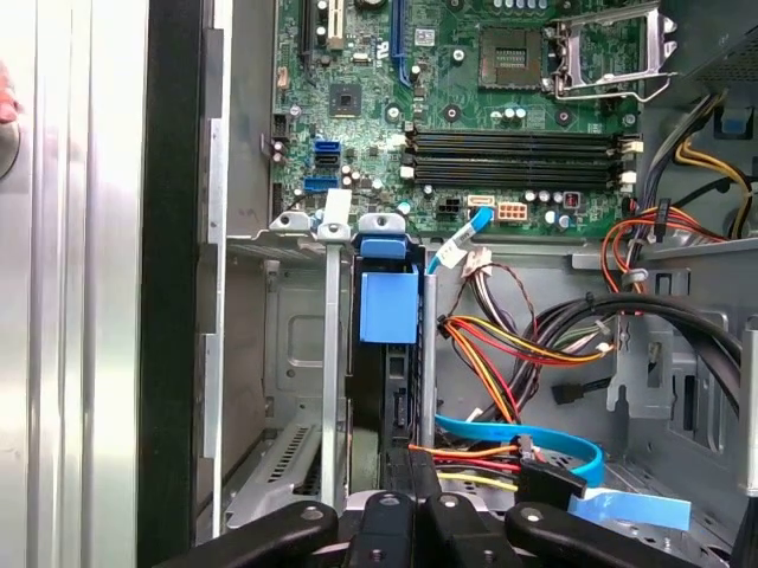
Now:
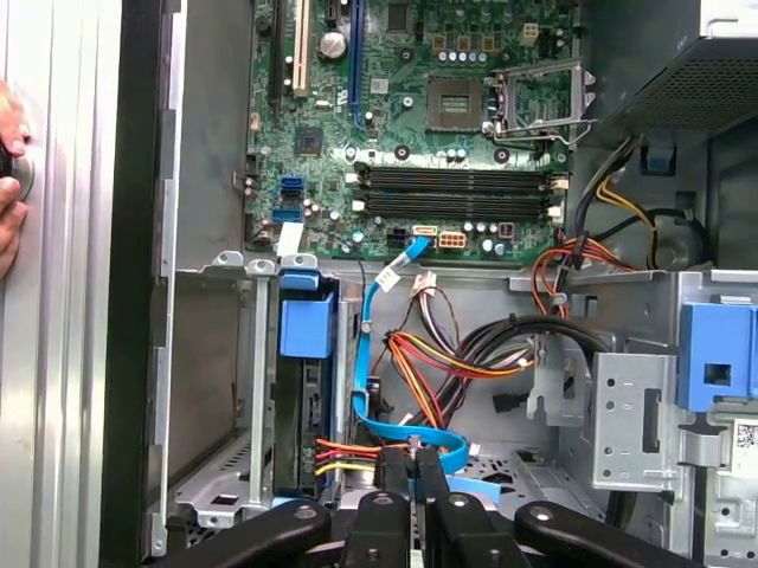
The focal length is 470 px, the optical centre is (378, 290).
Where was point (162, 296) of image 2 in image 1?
[208, 270]
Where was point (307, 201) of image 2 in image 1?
[346, 168]
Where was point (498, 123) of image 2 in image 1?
[559, 80]
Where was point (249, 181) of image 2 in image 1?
[278, 145]
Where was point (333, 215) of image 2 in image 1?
[375, 185]
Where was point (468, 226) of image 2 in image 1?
[530, 196]
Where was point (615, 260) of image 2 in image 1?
[704, 230]
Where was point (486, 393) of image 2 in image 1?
[545, 383]
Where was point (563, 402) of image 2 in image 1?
[647, 392]
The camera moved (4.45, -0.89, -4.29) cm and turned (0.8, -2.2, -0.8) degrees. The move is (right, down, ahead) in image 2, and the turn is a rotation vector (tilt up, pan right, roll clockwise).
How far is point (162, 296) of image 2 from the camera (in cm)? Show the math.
In image 1: (208, 270)
Lens distortion: small
Corrected for the turn = (208, 270) rotated by (-0.8, 2.2, 0.8) degrees = (228, 275)
Shift in x = 228 - 162 = 66 px
Pixels from centre = 228 - 378 = -150 px
Depth = (focal length × move right - pixels from centre × move ahead) / shift = (470 × 4.45 - (-150) × (-4.29)) / 66 = (2091.5 - 643.5) / 66 = 1448 / 66 = 21.9 cm
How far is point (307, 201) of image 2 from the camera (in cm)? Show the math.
In image 1: (346, 168)
Lens distortion: small
Corrected for the turn = (346, 168) rotated by (-0.8, 2.2, 0.8) degrees = (366, 175)
Shift in x = 366 - 307 = 59 px
Pixels from centre = 366 - 378 = -12 px
Depth = (focal length × move right - pixels from centre × move ahead) / shift = (470 × 4.45 - (-12) × (-4.29)) / 59 = (2091.5 - 51.48) / 59 = 2040.02 / 59 = 34.6 cm
